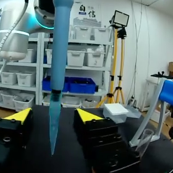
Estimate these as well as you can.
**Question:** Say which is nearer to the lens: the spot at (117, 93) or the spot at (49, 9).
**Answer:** I'd say the spot at (49, 9).

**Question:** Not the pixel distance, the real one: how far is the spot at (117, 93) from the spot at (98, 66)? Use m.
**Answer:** Straight line: 0.65 meters.

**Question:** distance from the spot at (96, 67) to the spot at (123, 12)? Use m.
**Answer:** Roughly 1.63 meters in a straight line.

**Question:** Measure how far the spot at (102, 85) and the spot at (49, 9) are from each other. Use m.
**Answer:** I get 2.26 meters.

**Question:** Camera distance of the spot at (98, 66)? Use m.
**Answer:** 1.84 meters from the camera.

